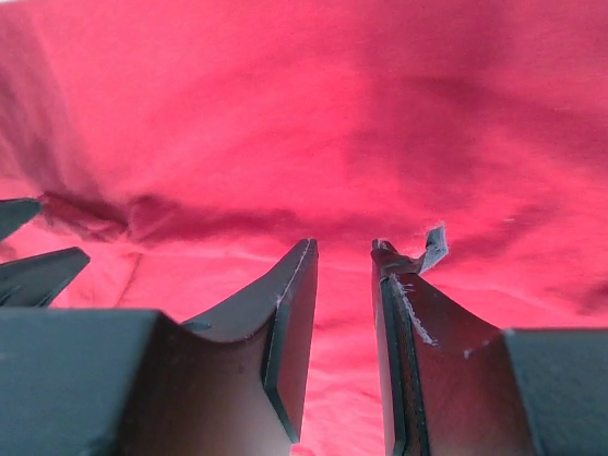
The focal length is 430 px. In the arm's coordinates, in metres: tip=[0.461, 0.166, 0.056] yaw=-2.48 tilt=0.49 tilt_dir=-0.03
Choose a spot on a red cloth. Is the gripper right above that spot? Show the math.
Red cloth: at (500, 90)
Where the gripper would land: (377, 194)
Offset right in the picture ≈ 0.039 m
Offset up in the picture ≈ 0.050 m
Picture right, in the arm's axes = (cos(yaw), sin(yaw)) = (cos(-2.48), sin(-2.48)) = (-0.789, -0.614)
Picture up, in the arm's axes = (-sin(yaw), cos(yaw)) = (0.614, -0.789)
Move = offset right · picture right + offset up · picture up = 0.039 · (-0.789, -0.614) + 0.050 · (0.614, -0.789) = (0.000, -0.063) m
Target = tip + move = (0.461, 0.166) + (0.000, -0.063) = (0.461, 0.103) m
Distance to move = √(0.000² + (-0.063)²) = 0.063 m
Lined up (within 0.02 m)? 0.063 ≥ 0.02, so no
